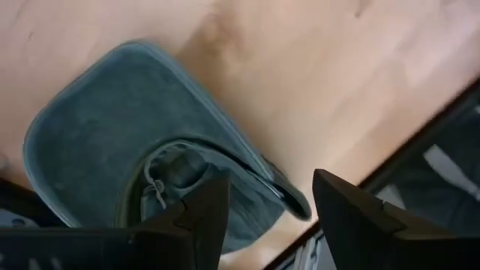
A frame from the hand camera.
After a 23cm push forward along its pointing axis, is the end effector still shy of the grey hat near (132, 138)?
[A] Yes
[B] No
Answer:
B
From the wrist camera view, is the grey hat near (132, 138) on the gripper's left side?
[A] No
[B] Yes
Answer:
B
